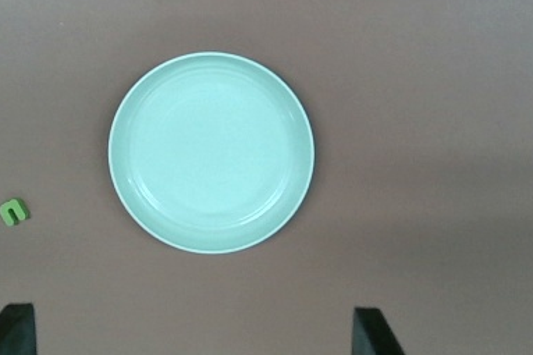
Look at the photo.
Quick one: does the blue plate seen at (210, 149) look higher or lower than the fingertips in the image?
Higher.
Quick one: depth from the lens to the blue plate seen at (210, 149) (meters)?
0.539m.
